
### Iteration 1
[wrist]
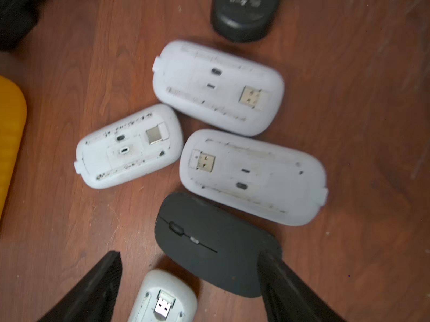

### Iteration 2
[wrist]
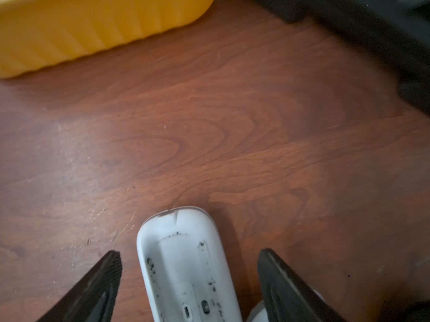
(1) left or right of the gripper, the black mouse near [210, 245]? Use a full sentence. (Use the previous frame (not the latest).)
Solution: The black mouse near [210, 245] is positioned to the gripper's right.
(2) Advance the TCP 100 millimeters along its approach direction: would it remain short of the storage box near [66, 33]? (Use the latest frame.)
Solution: no

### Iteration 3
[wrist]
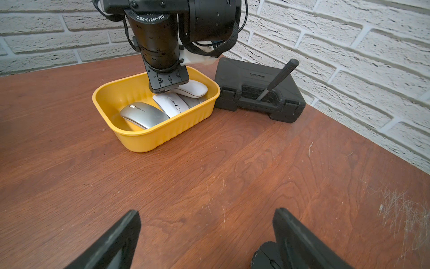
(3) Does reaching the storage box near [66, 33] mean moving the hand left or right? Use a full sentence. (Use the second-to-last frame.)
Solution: The storage box near [66, 33] lies to the gripper's left.

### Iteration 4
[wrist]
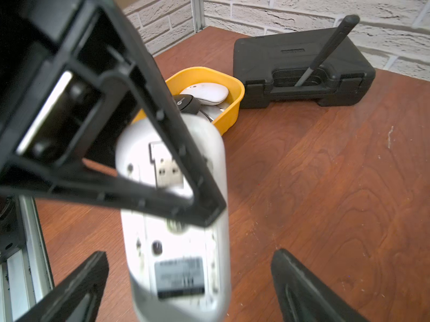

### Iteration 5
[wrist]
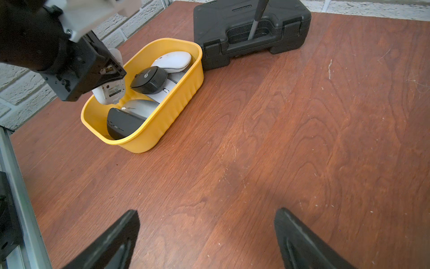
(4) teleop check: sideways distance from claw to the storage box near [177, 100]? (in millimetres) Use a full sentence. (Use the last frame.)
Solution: The lateral move that lines the hand up with the storage box near [177, 100] is 59 millimeters left.
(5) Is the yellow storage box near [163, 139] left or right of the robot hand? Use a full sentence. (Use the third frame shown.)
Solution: Measured against the claw, the yellow storage box near [163, 139] lies left.
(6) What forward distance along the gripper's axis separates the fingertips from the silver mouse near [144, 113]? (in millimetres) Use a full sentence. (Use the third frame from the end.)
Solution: The along-axis distance from the fingertips to the silver mouse near [144, 113] works out to 238 millimeters.
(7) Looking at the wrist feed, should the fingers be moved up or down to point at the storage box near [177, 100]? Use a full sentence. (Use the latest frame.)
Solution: In the wrist camera frame, the gripper points at the storage box near [177, 100] by going up.
